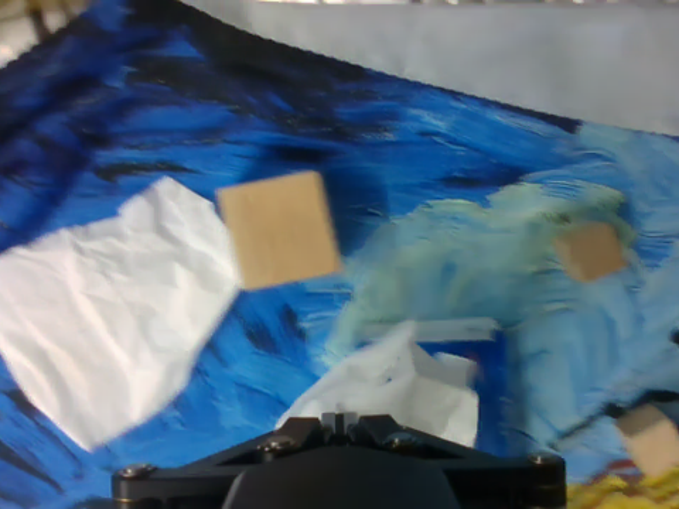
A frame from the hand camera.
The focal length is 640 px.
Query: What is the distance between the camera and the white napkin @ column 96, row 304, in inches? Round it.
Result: That's 17 in.
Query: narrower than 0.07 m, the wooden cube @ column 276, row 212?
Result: Yes
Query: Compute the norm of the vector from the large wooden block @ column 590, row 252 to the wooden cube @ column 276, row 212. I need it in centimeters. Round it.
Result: Approximately 20 cm.
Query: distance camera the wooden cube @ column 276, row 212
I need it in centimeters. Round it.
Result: Around 37 cm.
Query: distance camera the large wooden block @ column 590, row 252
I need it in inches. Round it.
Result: Around 16 in.
